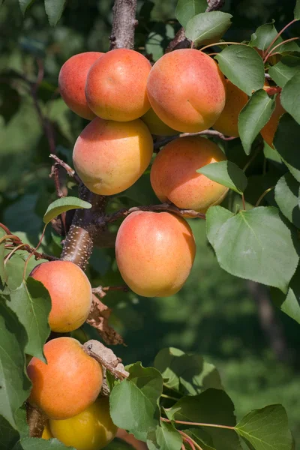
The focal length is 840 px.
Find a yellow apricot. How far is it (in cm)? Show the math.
Position in the image: (112, 155)
Edge pixels: (80, 176), (148, 130)
Size in the image = √((148 - 80)² + (176 - 130)²) = 82 px
Real size ≈ 5.2 cm
Distance from the camera = focal length · real size / size in the image = 840 · 5.2 / 82 = 53.3 cm
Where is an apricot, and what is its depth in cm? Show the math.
Position in the image: (154, 253)
Edge pixels: (150, 211), (160, 296)
Size in the image = √((160 - 150)² + (296 - 211)²) = 86 px
Real size ≈ 5.3 cm
Distance from the camera = focal length · real size / size in the image = 840 · 5.3 / 86 = 51.8 cm
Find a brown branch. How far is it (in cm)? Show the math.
Position in the image: (154, 209)
Edge pixels: (103, 218), (204, 214)
Size in the image = √((204 - 103)² + (218 - 214)²) = 101 px
Real size ≈ 6.6 cm
Distance from the camera = focal length · real size / size in the image = 840 · 6.6 / 101 = 54.9 cm
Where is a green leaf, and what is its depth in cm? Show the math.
Position in the image: (137, 400)
Edge pixels: (131, 432), (143, 367)
Size in the image = √((143 - 131)² + (432 - 367)²) = 66 px
Real size ≈ 4.0 cm
Distance from the camera = focal length · real size / size in the image = 840 · 4.0 / 66 = 50.9 cm
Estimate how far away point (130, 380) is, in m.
0.52
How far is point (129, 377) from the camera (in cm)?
51.9
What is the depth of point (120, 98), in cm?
51.5
